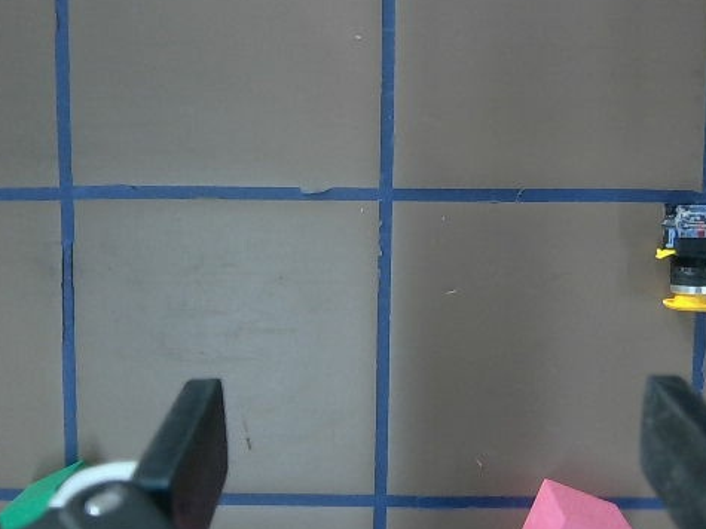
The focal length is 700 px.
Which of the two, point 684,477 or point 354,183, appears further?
point 354,183

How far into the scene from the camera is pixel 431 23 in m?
0.489

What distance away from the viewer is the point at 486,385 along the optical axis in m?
0.525

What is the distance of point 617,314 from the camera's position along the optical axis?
51.4 centimetres

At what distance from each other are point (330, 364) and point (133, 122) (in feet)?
0.755

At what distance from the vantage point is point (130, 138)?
20.12 inches

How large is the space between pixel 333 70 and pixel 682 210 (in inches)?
10.49

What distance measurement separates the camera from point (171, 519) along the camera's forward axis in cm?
11.2

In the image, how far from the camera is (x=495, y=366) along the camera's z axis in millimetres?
523

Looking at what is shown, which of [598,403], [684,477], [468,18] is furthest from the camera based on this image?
[598,403]

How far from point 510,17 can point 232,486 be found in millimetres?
407

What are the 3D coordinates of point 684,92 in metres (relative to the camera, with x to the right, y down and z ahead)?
(0.240, -0.124, 0.488)

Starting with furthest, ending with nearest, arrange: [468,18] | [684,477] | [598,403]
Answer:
[598,403] → [468,18] → [684,477]

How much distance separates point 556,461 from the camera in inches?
20.91

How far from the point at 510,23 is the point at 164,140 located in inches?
10.43

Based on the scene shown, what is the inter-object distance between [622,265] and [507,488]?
190 mm

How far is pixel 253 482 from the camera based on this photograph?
1.787 ft

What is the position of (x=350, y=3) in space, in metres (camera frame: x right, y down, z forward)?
(-0.002, -0.187, 0.490)

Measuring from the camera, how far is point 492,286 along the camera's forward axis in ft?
1.687

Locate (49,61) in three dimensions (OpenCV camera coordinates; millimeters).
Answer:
(-220, -147, 506)

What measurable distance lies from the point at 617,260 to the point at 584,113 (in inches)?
4.38

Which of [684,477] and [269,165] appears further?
[269,165]
